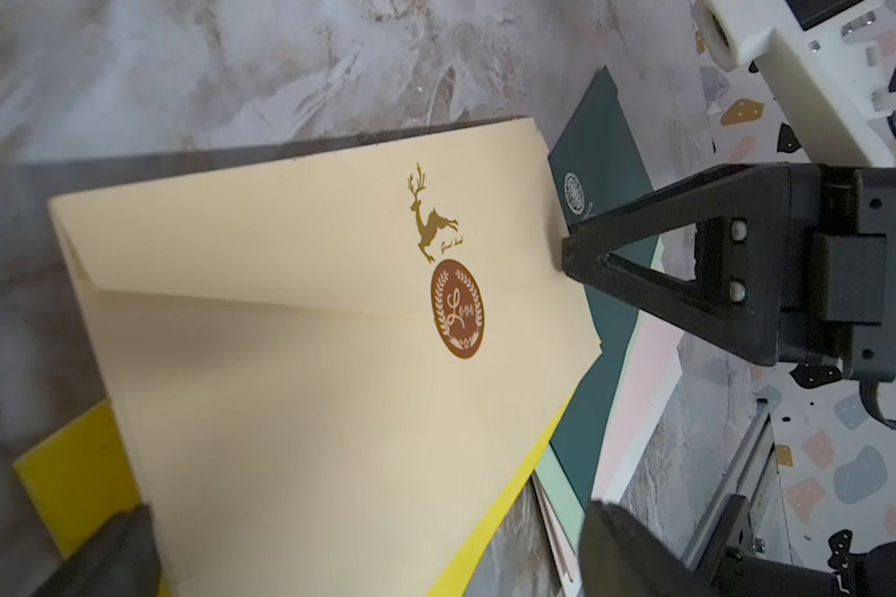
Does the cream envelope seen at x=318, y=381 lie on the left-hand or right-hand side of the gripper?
Left
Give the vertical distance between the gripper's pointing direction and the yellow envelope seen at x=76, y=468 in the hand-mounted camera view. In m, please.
Up: 0.005m
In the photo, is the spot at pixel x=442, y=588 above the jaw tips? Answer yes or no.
No
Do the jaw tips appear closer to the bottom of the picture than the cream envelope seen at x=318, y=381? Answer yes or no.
Yes
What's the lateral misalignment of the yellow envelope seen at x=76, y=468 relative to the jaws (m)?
Left: 0.053m
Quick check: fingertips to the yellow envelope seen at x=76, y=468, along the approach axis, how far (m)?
0.009m
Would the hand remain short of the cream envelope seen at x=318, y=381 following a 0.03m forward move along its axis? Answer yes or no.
Yes
